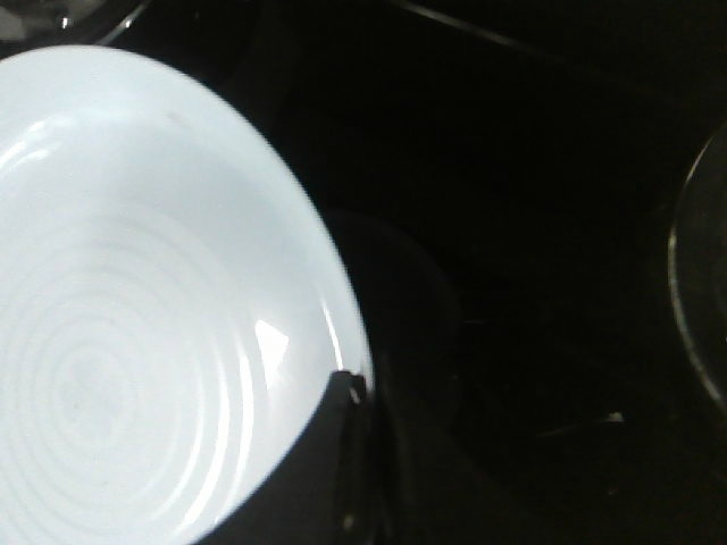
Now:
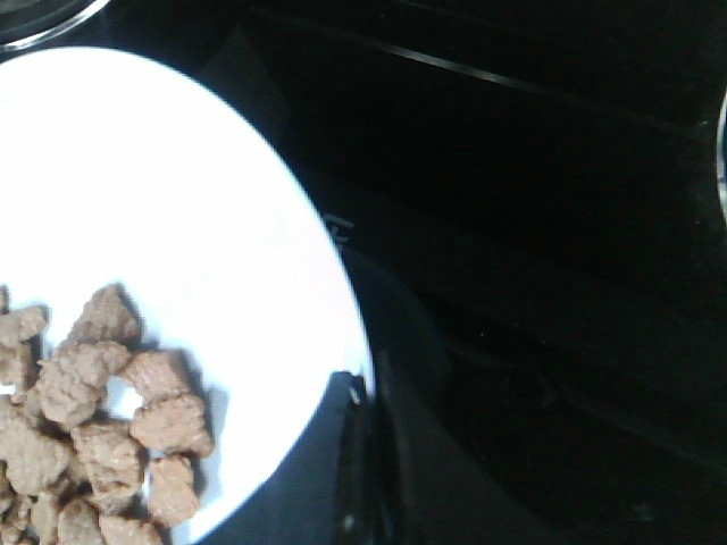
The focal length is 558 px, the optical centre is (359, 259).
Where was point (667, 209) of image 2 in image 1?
[623, 287]
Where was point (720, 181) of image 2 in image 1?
[673, 268]
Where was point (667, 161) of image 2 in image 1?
[629, 243]
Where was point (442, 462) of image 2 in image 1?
on the gripper
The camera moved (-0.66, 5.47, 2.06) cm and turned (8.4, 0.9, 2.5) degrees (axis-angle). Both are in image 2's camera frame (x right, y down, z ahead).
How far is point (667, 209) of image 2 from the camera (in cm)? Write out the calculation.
Match in image 1: (623, 287)
Lens distortion: small
With the camera's turn undone = (623, 287) rotated by (-8.4, -0.9, -2.5) degrees = (619, 358)
Parallax in y = 358 - 209 = 149 px
Pixels from centre = 358 - 259 = 99 px
Depth = (focal length * move down - pixels from centre * move ahead) / parallax = (558 * 5.47 - 99 * 2.06) / 149 = (3052.26 - 203.94) / 149 = 2848.32 / 149 = 19.1 cm
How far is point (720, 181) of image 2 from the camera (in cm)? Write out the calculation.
Match in image 1: (673, 268)
Lens distortion: small
With the camera's turn undone = (673, 268) rotated by (-8.4, -0.9, -2.5) degrees = (667, 336)
Parallax in y = 336 - 181 = 155 px
Pixels from centre = 336 - 259 = 77 px
Depth = (focal length * move down - pixels from centre * move ahead) / parallax = (558 * 5.47 - 77 * 2.06) / 155 = (3052.26 - 158.62) / 155 = 2893.64 / 155 = 18.7 cm
